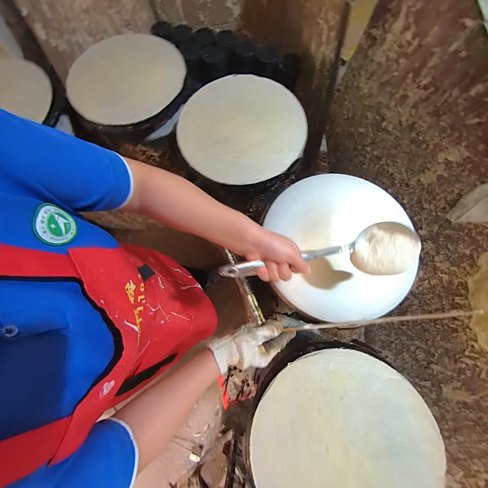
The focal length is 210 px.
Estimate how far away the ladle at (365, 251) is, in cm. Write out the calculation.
Opposite edges: (219, 268), (413, 262)
True size ≈ 33.4 cm
Size in the image = √((413 - 219)² + (268 - 262)²) = 194 px
Depth = focal length · true size / size in the image = 210 · 33.4 / 194 = 36.2 cm
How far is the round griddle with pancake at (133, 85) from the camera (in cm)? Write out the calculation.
Opposite edges: (66, 78), (186, 78)
True size ≈ 40.3 cm
Size in the image = 186 - 66 = 120 px
Depth = focal length · true size / size in the image = 210 · 40.3 / 120 = 70.5 cm
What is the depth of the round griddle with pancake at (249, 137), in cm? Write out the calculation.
Opposite edges: (176, 129), (307, 129)
True size ≈ 39.3 cm
Size in the image = 307 - 176 = 131 px
Depth = focal length · true size / size in the image = 210 · 39.3 / 131 = 63.0 cm
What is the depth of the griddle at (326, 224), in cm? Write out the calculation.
Opposite edges: (263, 226), (413, 226)
True size ≈ 38.0 cm
Size in the image = 413 - 263 = 150 px
Depth = focal length · true size / size in the image = 210 · 38.0 / 150 = 53.2 cm
